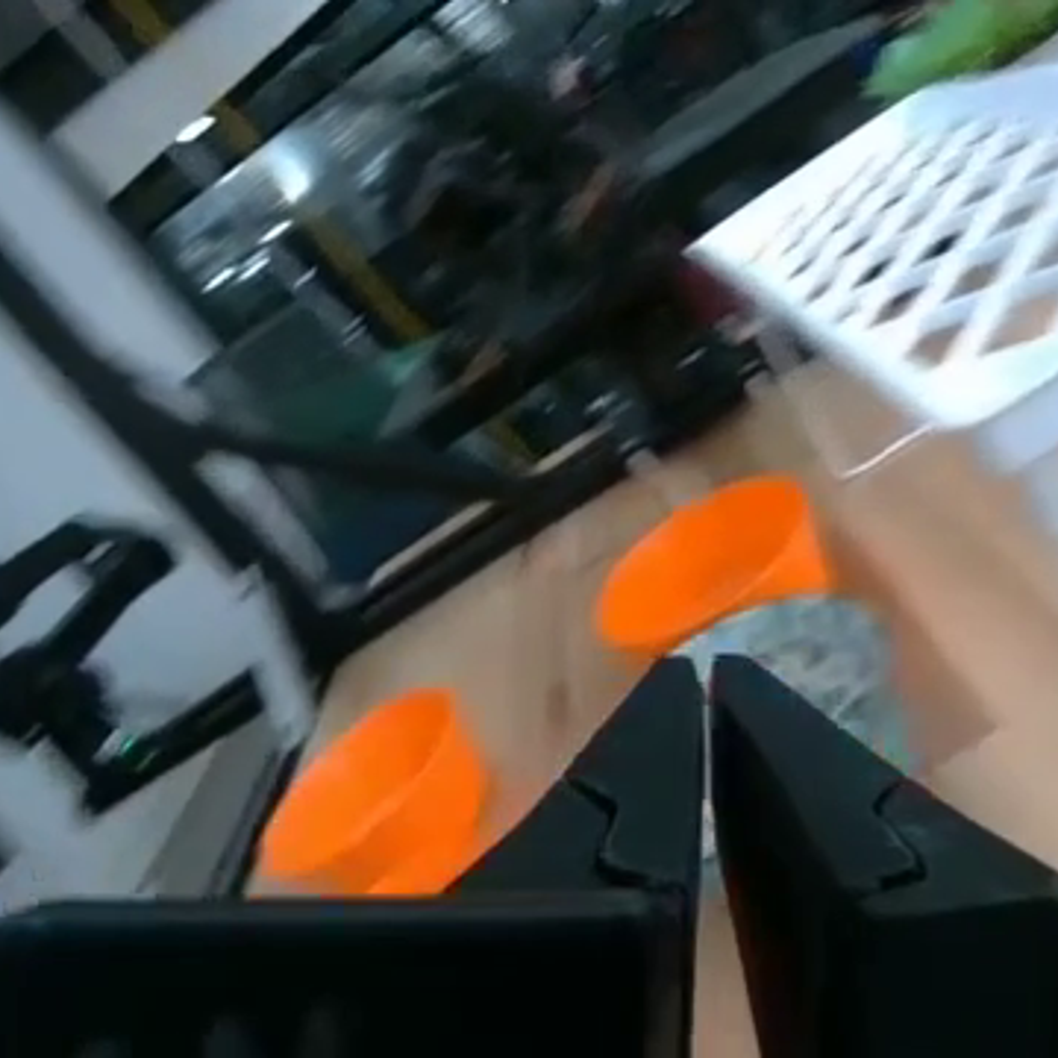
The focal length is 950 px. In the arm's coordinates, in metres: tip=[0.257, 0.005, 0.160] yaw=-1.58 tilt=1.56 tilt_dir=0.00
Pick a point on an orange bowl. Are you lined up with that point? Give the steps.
Orange bowl: pixel (371, 833)
Going straight down, the gripper lands: below the image
Error right in the image ≈ -0.226 m
Error up in the image ≈ 0.251 m
Image right, in the arm's axes = (cos(yaw), sin(yaw)) = (cos(-1.58), sin(-1.58)) = (-0.009, -1.000)
Image up, in the arm's axes = (-sin(yaw), cos(yaw)) = (1.000, -0.009)
Move = error right × image right + error up × image up = -0.226 × (-0.009, -1.000) + 0.251 × (1.000, -0.009) = (0.253, 0.224) m
Goal = tip + move = (0.257, 0.005) + (0.253, 0.224) = (0.510, 0.229) m
Length of the move = √(0.253² + 0.224²) = 0.338 m
Lined up (within 0.02 m)? 0.338 ≥ 0.02, so no
